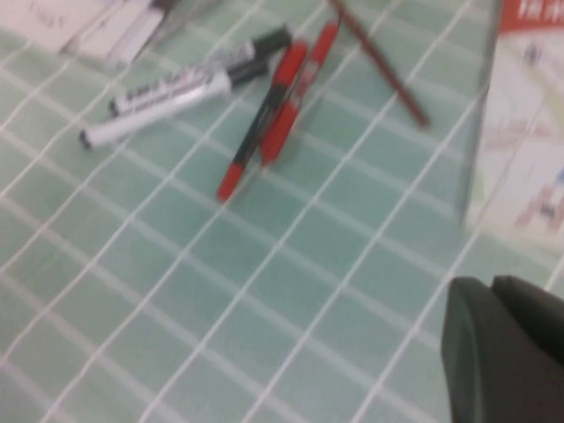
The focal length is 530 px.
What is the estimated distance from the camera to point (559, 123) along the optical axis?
335mm

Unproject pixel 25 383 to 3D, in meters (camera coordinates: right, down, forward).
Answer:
(-0.151, 0.101, 0.326)

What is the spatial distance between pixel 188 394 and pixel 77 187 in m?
0.174

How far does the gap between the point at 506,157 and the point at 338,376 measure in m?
0.168

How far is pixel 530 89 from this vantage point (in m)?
0.350

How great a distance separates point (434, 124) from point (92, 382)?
0.906 ft

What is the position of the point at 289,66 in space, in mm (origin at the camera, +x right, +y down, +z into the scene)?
(11, -113, 399)

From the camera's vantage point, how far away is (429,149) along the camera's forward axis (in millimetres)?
360

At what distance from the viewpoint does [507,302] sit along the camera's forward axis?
10.0 centimetres

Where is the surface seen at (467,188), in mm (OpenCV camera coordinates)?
(123, -19, 342)

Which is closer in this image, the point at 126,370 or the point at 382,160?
the point at 126,370

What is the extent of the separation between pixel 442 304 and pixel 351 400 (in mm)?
77

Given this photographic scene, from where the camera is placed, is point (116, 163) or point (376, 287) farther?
point (116, 163)

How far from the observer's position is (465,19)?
40.8 centimetres

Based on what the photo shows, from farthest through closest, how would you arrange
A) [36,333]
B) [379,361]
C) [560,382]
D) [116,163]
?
[116,163], [36,333], [379,361], [560,382]

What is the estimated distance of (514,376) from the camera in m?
0.076

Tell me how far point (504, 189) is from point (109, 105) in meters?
0.283

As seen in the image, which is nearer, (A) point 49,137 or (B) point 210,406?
(B) point 210,406

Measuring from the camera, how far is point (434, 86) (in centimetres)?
38.3

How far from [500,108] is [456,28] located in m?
0.094

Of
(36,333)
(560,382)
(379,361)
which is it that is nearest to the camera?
(560,382)

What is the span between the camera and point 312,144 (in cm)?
37.5

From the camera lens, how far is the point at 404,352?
0.302 metres
